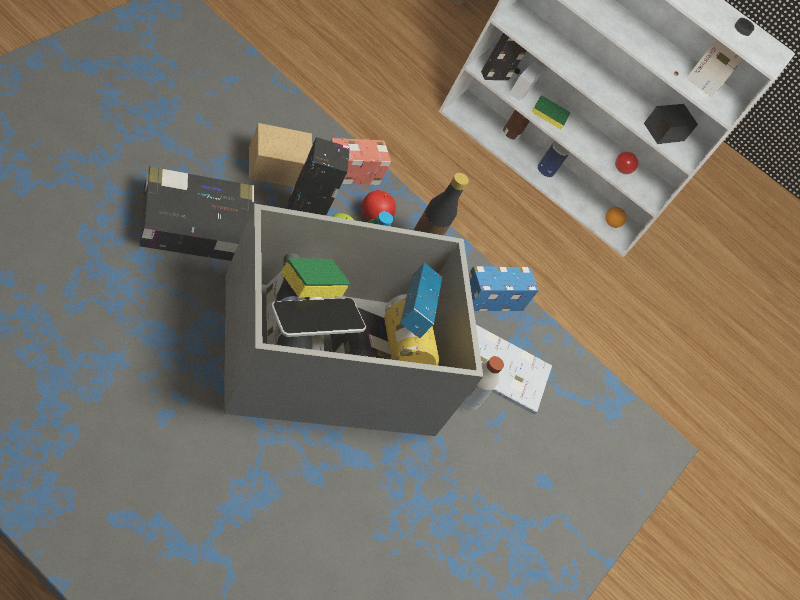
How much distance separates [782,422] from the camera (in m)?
3.503

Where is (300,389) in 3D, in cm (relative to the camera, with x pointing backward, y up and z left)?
(-188.4, -15.2, 16.9)

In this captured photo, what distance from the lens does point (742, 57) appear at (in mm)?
3064

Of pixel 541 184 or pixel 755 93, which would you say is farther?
pixel 541 184

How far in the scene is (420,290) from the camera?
1929 mm

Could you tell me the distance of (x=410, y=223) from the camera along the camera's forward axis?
2.351 metres

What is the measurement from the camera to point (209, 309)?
2045 mm

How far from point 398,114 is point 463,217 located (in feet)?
1.456

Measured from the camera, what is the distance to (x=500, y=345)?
7.321 feet

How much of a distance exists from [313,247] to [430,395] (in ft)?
1.157

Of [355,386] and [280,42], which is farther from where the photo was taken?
[280,42]

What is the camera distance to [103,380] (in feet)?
6.187

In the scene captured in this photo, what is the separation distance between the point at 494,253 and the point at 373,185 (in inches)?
45.60

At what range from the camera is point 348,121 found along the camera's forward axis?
3.578 metres

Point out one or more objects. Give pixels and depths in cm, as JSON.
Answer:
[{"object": "box", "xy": [320, 177], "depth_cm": 211.3}, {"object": "bottle", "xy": [442, 208], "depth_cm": 218.3}]

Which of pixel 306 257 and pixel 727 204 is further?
pixel 727 204

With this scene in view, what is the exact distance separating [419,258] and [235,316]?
36.9 cm

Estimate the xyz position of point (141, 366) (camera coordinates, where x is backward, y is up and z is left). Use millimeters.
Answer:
(-1927, -116, 450)
